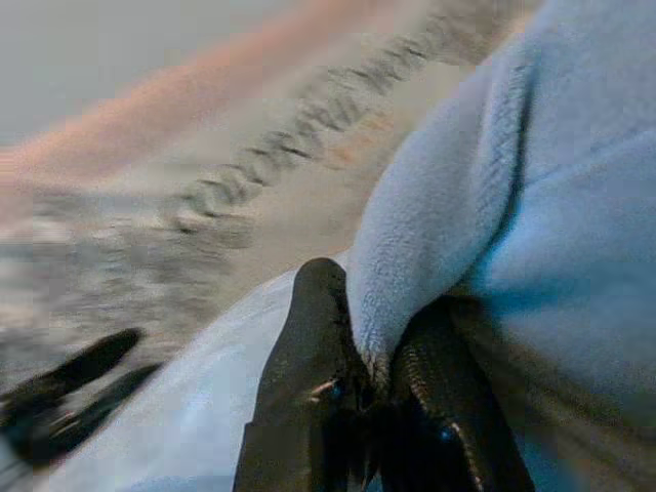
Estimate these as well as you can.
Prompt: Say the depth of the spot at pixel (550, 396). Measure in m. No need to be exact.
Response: About 0.07 m.

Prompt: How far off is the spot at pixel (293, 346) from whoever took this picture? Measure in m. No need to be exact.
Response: That's 0.06 m.

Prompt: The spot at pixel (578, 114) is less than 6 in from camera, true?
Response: yes

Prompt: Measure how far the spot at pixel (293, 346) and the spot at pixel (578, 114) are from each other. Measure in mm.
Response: Roughly 57 mm.

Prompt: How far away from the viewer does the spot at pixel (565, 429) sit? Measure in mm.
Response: The camera is 71 mm from the spot at pixel (565, 429).

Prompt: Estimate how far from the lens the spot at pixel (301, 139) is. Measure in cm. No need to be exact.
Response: I'd estimate 70 cm.

